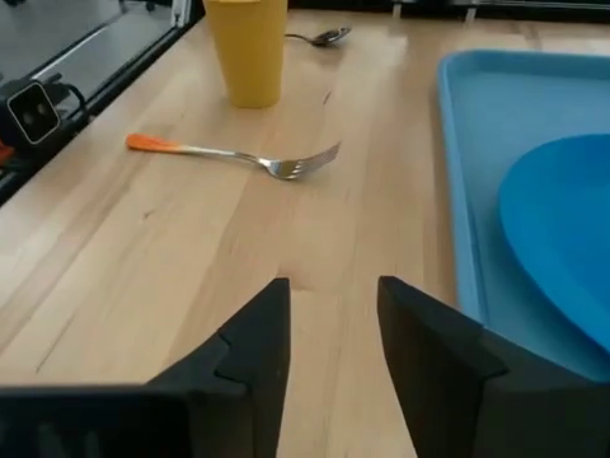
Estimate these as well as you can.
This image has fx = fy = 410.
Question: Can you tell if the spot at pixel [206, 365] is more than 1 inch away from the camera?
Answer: Yes

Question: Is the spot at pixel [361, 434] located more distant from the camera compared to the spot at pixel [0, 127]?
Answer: No

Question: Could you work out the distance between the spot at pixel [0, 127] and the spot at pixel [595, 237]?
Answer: 18.3 inches

